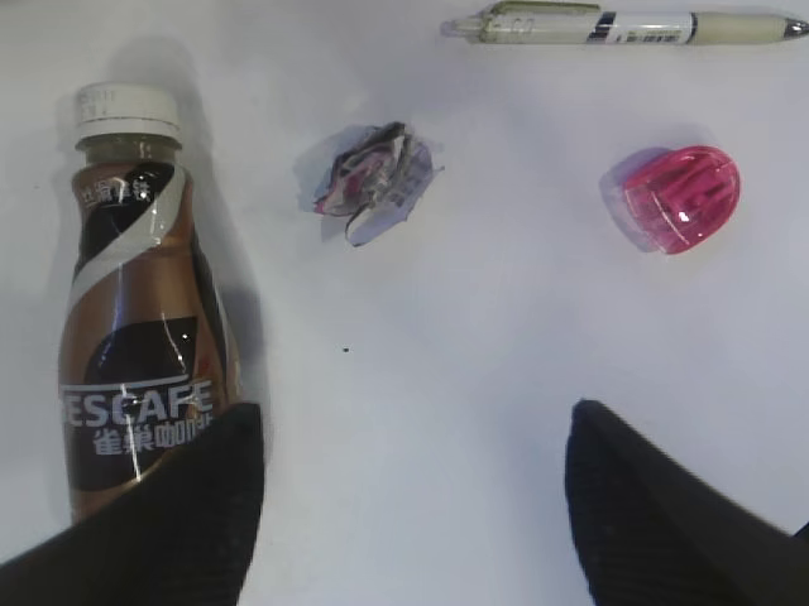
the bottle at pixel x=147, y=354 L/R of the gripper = left
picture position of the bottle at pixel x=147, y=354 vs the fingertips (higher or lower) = higher
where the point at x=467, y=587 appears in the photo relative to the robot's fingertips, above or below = below
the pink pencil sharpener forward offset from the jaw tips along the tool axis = 14.3 cm
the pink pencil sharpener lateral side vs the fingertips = right
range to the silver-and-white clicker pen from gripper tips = 18.3 cm
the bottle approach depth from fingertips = 7.1 cm
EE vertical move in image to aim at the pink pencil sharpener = up
